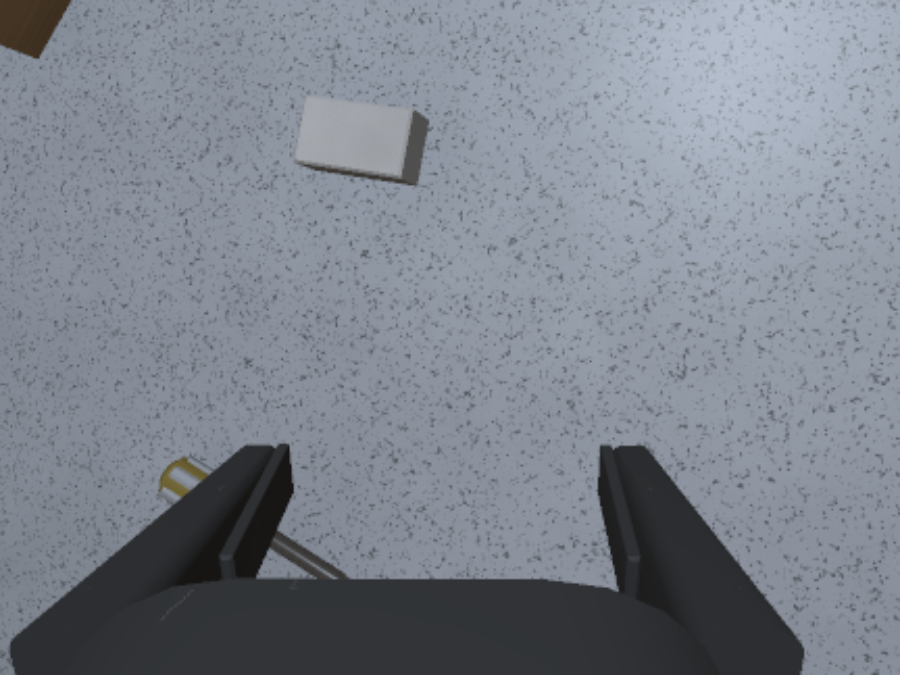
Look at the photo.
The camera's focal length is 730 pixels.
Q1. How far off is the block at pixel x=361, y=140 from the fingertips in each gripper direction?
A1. 0.044 meters to the left, 0.035 meters up and 0.171 meters forward

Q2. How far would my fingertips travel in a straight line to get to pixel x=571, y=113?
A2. About 0.185 meters

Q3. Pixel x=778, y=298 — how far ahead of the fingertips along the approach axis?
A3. About 0.131 meters

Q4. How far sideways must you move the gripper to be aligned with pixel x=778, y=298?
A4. 0.111 meters to the right

